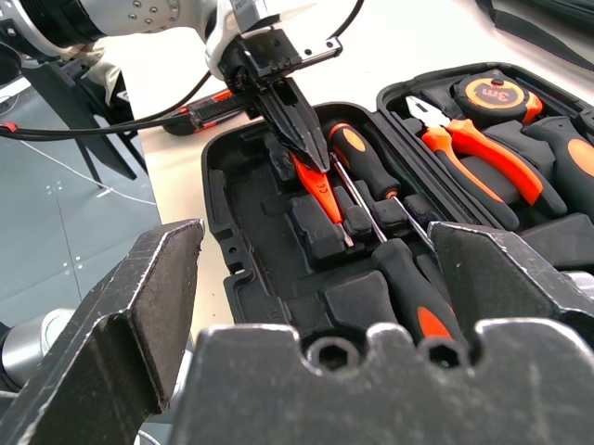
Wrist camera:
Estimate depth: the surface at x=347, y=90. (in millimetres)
roughly 377mm
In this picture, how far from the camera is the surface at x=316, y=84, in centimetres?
roughly 38.9cm
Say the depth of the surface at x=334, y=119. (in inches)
roughly 12.3in
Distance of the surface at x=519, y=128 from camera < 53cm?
yes
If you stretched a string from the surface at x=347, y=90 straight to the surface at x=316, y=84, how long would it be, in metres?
roughly 0.034m
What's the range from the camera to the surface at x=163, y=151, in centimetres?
roughly 34.1cm
